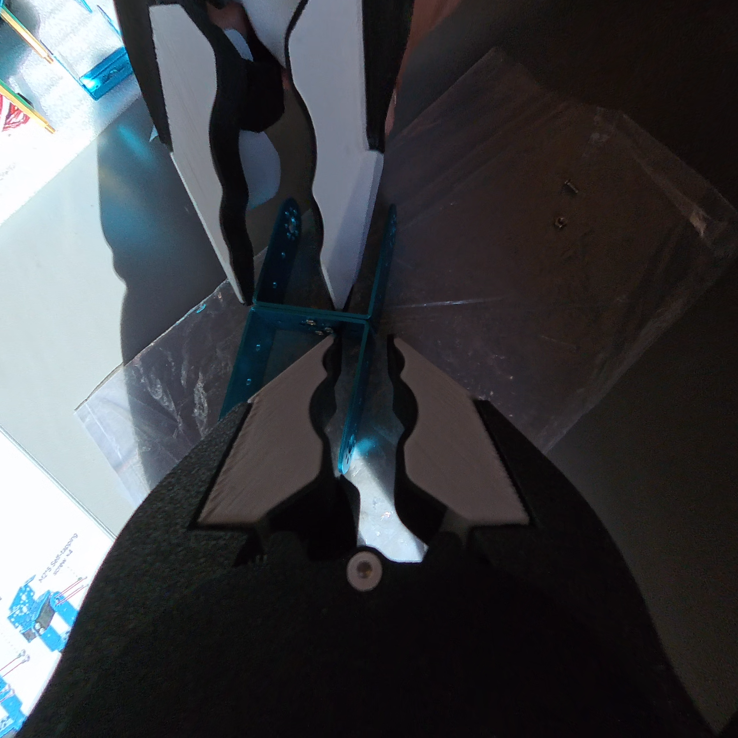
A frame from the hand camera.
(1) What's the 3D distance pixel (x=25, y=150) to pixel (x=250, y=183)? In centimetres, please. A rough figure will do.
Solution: 20 cm
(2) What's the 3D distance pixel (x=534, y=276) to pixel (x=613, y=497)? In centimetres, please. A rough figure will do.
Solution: 10 cm
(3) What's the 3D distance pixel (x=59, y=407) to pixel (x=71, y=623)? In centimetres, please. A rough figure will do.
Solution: 10 cm
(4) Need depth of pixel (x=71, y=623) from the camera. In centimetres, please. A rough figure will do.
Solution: 15 cm
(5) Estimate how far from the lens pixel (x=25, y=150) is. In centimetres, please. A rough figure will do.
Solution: 22 cm
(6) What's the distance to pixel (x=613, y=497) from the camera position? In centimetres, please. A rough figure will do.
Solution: 13 cm
